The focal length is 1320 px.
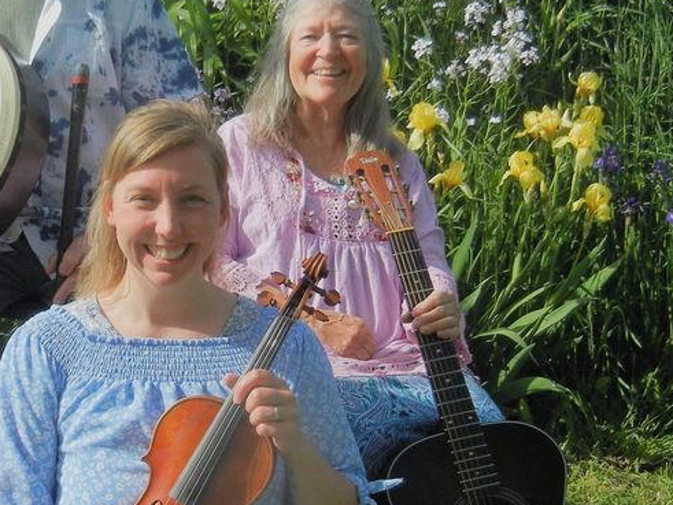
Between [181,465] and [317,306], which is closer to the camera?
[181,465]

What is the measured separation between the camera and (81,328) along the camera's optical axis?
2.57m

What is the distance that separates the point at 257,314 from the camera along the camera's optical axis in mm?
2664

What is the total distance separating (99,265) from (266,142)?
2.95ft

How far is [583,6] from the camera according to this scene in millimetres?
5744

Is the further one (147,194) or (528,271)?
(528,271)

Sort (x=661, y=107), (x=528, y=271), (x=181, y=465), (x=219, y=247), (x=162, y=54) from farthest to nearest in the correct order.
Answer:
(x=661, y=107)
(x=528, y=271)
(x=162, y=54)
(x=219, y=247)
(x=181, y=465)

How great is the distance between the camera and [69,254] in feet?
11.1

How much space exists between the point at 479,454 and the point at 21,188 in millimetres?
1307

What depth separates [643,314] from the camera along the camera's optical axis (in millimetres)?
4909

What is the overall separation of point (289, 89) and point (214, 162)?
2.97ft

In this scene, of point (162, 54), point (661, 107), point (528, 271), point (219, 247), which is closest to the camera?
point (219, 247)

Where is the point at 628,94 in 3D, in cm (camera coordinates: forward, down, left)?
(549, -63, -115)

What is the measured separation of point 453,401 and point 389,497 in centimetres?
24

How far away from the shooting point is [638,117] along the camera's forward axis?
544 centimetres

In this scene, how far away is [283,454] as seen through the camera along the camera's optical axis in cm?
238

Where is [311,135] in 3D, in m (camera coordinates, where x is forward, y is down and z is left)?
(3.49, -0.31, 0.07)

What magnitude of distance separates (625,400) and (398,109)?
1.38m

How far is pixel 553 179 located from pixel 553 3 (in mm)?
1163

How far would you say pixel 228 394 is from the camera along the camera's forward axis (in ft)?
8.12

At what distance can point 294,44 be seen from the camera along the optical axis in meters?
3.40

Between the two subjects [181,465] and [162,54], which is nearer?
[181,465]

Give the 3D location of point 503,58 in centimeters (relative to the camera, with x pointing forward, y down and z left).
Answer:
(503, -72, -61)
